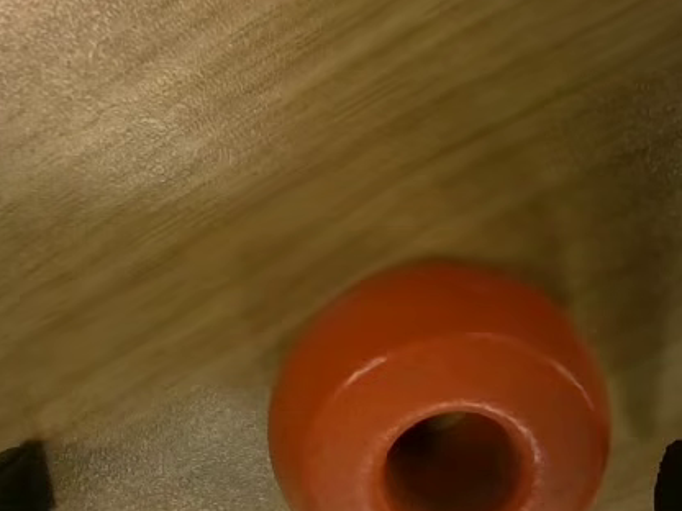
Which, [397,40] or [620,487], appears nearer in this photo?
[397,40]

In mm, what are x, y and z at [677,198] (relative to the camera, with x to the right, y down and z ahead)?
(46, -8, 87)

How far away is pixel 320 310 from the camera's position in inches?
3.48

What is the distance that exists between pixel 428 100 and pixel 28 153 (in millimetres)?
50

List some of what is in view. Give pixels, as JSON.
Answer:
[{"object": "ring", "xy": [351, 420]}]

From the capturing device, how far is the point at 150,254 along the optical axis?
0.277ft

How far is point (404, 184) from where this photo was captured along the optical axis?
0.275 feet

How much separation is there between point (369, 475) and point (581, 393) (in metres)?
0.03

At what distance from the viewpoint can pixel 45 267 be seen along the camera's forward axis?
8.4 centimetres

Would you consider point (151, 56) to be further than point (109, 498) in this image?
No

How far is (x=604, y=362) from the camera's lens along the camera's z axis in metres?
0.10

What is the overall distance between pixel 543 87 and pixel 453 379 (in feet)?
0.13

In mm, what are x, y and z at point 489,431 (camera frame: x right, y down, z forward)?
(19, 23, 84)

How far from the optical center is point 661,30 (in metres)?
0.08

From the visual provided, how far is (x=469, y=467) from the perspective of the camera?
0.09 m

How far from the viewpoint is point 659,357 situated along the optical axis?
96mm

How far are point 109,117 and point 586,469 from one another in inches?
2.84
